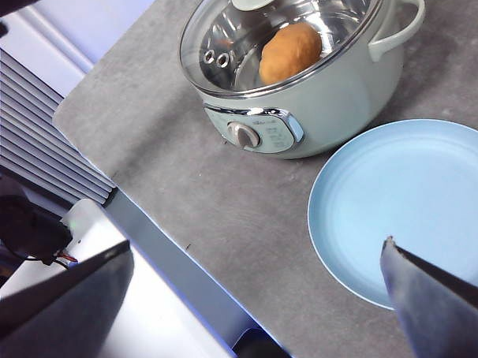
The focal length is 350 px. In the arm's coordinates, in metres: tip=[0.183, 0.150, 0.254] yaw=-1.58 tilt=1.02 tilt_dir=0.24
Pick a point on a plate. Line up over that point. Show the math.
Plate: pixel (410, 206)
Spot straight below the gripper: (356, 354)
Gap right in the image ≈ 0.075 m
Gap up in the image ≈ 0.130 m
Image right, in the arm's axes = (cos(yaw), sin(yaw)) = (cos(-1.58), sin(-1.58)) = (-0.009, -1.000)
Image up, in the arm's axes = (-sin(yaw), cos(yaw)) = (1.000, -0.009)
Move = gap right * image right + gap up * image up = 0.075 * (-0.009, -1.000) + 0.130 * (1.000, -0.009) = (0.129, -0.076) m
New position = tip + move = (0.183, 0.150) + (0.129, -0.076) = (0.312, 0.074) m
Length of the move = sqrt(0.129^2 + (-0.076)^2) = 0.150 m
Lined up before the move (within 0.02 m)? 0.150 >= 0.02, so no
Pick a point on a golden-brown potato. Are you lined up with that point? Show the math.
Golden-brown potato: pixel (290, 52)
Spot straight below the gripper: (356, 354)
Gap right in the image ≈ -0.014 m
Gap up in the image ≈ 0.292 m
Image right, in the arm's axes = (cos(yaw), sin(yaw)) = (cos(-1.58), sin(-1.58)) = (-0.009, -1.000)
Image up, in the arm's axes = (-sin(yaw), cos(yaw)) = (1.000, -0.009)
Move = gap right * image right + gap up * image up = -0.014 * (-0.009, -1.000) + 0.292 * (1.000, -0.009) = (0.292, 0.011) m
New position = tip + move = (0.183, 0.150) + (0.292, 0.011) = (0.475, 0.161) m
Length of the move = sqrt(0.292^2 + 0.011^2) = 0.292 m
Lined up (within 0.02 m)? 0.292 >= 0.02, so no
